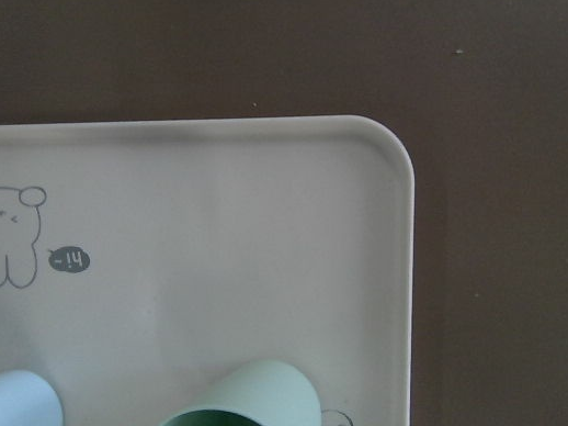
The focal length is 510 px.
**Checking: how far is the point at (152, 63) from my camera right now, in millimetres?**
290

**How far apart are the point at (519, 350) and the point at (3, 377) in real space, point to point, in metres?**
0.292

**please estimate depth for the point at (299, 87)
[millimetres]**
272

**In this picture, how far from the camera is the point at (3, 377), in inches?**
12.0

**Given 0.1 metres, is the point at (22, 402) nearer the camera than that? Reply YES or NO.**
NO.

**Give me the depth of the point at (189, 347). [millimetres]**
296

